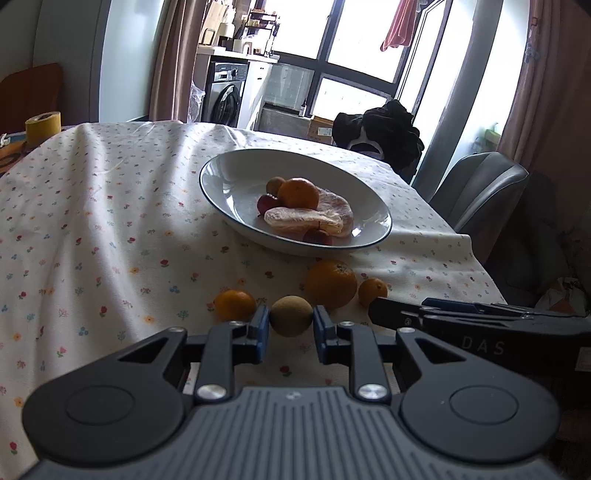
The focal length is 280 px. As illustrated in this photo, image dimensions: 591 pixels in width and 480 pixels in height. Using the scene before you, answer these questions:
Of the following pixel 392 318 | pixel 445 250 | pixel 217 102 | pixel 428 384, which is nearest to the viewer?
pixel 428 384

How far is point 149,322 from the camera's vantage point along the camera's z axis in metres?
0.161

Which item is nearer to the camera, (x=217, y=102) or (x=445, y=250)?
(x=445, y=250)

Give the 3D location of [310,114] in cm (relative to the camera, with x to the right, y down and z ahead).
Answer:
(19.5, -139.3, 267.5)

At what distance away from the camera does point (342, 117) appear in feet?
3.976

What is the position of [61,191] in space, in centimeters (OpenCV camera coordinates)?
(-27.3, -6.5, 23.6)

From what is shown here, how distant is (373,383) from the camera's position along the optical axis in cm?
6.2

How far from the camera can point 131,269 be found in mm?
191

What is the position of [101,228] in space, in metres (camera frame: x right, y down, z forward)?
(-0.167, -0.015, 0.199)

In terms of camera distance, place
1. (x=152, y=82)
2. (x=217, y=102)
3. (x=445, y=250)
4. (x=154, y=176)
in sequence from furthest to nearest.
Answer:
(x=217, y=102)
(x=152, y=82)
(x=445, y=250)
(x=154, y=176)

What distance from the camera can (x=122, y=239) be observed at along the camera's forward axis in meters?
0.213

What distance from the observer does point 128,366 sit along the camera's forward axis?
0.062 meters

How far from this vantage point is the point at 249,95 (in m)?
2.114

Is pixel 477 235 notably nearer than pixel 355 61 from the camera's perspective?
Yes

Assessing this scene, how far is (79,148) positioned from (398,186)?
1.861 ft

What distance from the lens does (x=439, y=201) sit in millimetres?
1192

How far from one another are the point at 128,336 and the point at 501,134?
1.449m

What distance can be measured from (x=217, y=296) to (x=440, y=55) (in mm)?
2107

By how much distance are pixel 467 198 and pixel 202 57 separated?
1584 mm

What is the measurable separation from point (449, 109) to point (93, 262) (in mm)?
1442

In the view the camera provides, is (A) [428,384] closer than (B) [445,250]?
Yes

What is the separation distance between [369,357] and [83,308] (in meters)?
0.183

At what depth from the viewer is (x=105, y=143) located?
0.360m
